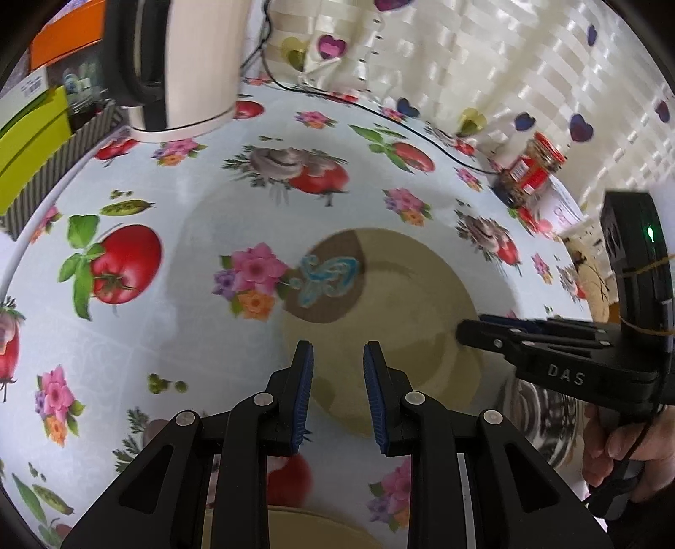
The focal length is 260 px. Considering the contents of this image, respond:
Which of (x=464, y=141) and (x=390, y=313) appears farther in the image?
(x=464, y=141)

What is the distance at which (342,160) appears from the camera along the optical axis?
10.16 inches

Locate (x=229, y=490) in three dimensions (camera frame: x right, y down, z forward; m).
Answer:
(-0.024, 0.046, 0.041)

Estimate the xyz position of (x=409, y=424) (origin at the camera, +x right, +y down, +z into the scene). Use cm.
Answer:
(2.2, 4.3, 6.9)

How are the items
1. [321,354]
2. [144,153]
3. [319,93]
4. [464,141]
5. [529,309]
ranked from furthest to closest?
[464,141]
[319,93]
[529,309]
[144,153]
[321,354]

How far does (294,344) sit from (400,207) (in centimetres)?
17.2

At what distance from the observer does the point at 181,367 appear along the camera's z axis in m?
0.127

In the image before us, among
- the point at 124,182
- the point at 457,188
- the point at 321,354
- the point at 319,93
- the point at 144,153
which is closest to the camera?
the point at 321,354

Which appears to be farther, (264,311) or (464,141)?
(464,141)

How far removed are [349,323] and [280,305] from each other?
45mm

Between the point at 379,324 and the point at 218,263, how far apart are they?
4.56 inches

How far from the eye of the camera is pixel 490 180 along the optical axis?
1.219ft

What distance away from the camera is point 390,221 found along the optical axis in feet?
0.753

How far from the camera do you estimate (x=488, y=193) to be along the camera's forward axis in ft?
1.128

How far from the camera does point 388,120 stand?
1.181 feet

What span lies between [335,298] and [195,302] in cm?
9.0

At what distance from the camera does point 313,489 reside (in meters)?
0.114

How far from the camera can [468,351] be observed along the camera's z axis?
16.9 centimetres

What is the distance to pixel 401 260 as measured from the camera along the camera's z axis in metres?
0.186

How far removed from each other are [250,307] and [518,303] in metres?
0.270

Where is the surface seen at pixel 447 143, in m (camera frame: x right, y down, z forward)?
(0.201, -0.252, 0.389)

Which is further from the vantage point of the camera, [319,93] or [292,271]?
[319,93]

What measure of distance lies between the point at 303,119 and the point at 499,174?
0.321m
